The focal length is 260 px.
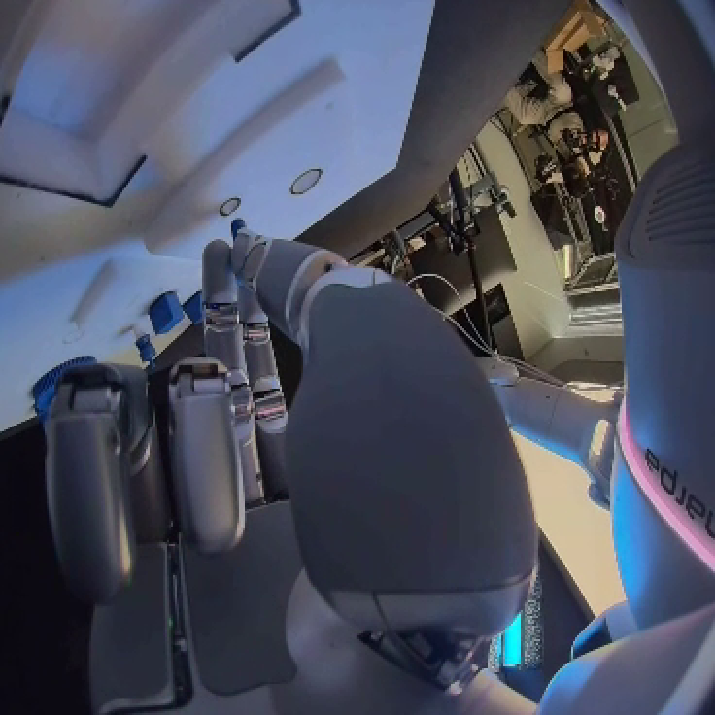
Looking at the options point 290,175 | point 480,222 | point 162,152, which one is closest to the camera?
point 162,152

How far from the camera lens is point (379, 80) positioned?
10.3cm

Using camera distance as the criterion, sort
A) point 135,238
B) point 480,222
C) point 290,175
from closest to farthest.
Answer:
point 135,238 → point 290,175 → point 480,222

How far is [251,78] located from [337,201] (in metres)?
0.16

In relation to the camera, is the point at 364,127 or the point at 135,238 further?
the point at 364,127

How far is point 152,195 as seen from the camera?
0.08 metres

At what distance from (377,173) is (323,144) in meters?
0.11

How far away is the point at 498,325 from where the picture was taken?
302.0cm

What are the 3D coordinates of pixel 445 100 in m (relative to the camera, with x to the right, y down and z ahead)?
(0.077, -0.160, 0.165)

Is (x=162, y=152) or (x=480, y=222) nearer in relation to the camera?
(x=162, y=152)

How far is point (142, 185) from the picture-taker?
6.8 cm

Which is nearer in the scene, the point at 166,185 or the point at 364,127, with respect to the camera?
the point at 166,185

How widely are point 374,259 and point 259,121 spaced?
1517mm

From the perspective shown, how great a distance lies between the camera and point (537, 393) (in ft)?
1.39

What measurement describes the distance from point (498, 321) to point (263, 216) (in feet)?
11.14

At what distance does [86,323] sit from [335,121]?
17.6cm

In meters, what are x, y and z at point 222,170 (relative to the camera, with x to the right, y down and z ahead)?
(-0.054, -0.063, 0.088)

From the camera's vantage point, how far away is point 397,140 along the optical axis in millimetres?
180

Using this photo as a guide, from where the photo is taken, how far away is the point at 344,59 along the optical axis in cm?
7.9

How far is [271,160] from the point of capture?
0.340ft

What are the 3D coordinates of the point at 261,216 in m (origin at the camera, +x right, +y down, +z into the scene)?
(-0.059, -0.072, 0.148)

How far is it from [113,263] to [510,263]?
5.678 ft

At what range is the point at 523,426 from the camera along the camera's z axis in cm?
43.7
